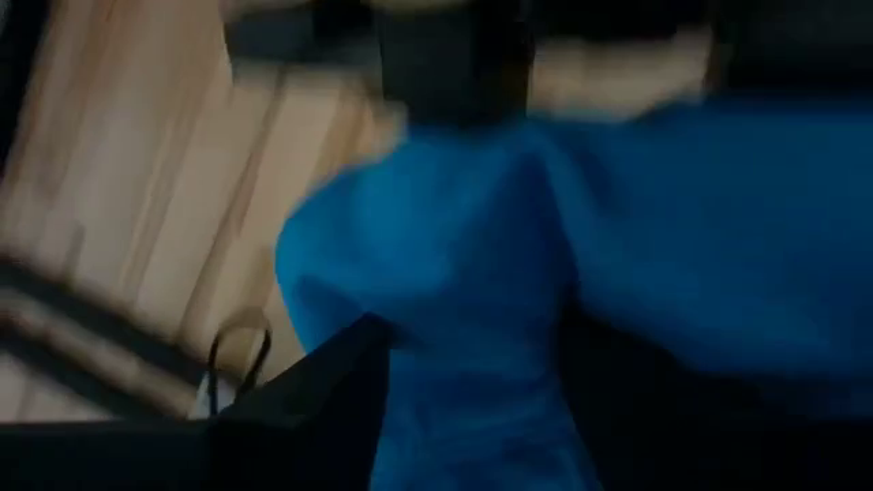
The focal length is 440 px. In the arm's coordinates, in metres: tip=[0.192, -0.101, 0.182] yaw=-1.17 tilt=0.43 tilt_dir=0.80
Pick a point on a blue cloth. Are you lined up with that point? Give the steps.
Blue cloth: at (686, 213)
Spot straight below the gripper: (481, 327)
Gap right in the image ~ 0.040 m
Gap up in the image ~ 0.024 m
Image right, in the arm's axes = (cos(yaw), sin(yaw)) = (cos(-1.17), sin(-1.17)) = (0.390, -0.921)
Image up, in the arm's axes = (-sin(yaw), cos(yaw)) = (0.921, 0.390)
Move = gap right * image right + gap up * image up = 0.040 * (0.390, -0.921) + 0.024 * (0.921, 0.390) = (0.038, -0.027) m
Goal = tip + move = (0.192, -0.101) + (0.038, -0.027) = (0.230, -0.128) m
Distance to move = sqrt(0.038**2 + (-0.027)**2) = 0.047 m
Lined up (within 0.02 m)? 0.047 >= 0.02, so no
